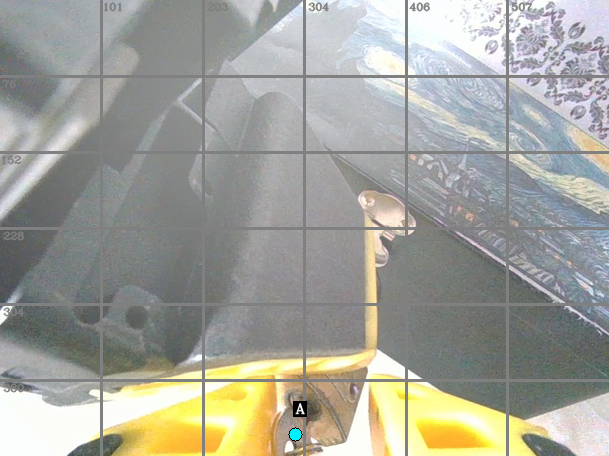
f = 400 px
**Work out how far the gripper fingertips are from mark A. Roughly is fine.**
~1 cm

